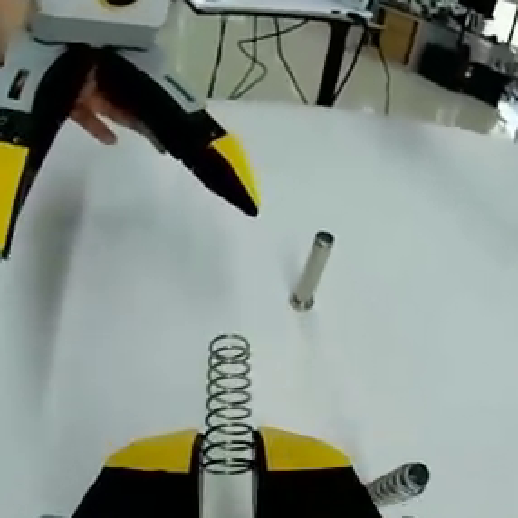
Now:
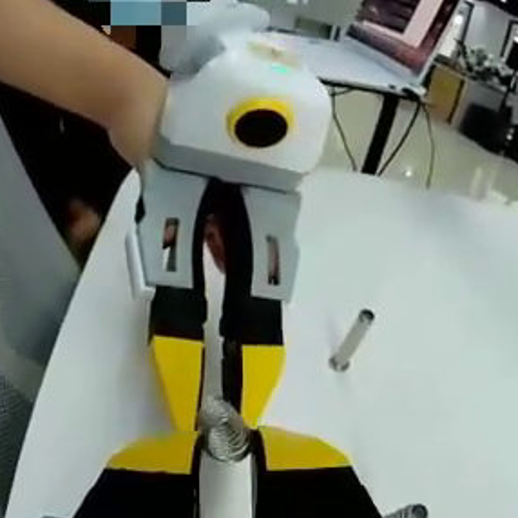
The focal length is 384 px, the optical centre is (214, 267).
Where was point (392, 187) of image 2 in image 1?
[347, 116]
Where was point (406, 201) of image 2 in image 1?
[364, 128]
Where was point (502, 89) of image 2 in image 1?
[457, 28]
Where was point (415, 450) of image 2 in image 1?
[402, 391]
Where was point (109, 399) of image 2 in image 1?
[40, 369]
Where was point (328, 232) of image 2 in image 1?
[278, 164]
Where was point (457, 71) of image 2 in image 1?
[410, 13]
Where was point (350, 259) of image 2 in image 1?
[305, 189]
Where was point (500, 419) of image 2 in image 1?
[496, 348]
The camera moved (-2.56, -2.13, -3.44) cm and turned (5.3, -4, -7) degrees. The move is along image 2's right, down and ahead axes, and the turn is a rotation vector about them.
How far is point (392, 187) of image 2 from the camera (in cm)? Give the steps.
Match in image 1: (347, 116)
Lens distortion: too large to triangulate
Estimated depth: about 55.0 cm
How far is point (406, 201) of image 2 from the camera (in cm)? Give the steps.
Match in image 1: (364, 128)
Lens distortion: too large to triangulate
Estimated depth: about 52.1 cm
